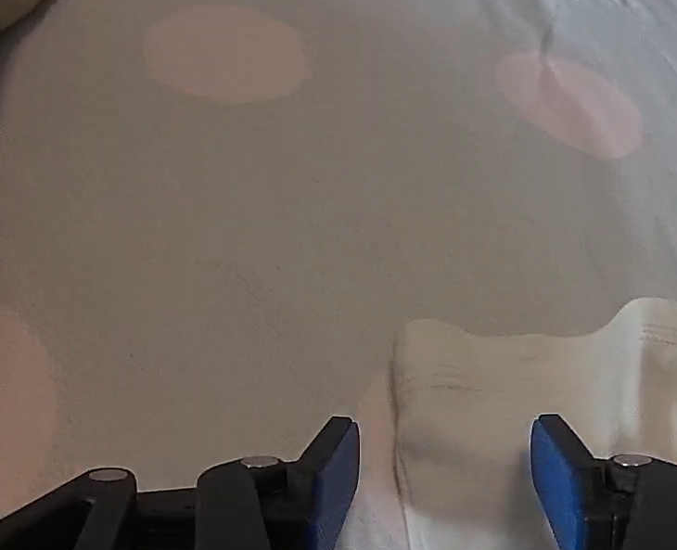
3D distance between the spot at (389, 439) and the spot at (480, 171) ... 115 millimeters
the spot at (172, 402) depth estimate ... 179 millimeters
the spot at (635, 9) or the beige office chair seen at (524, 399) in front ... not in this picture
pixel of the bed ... (445, 66)
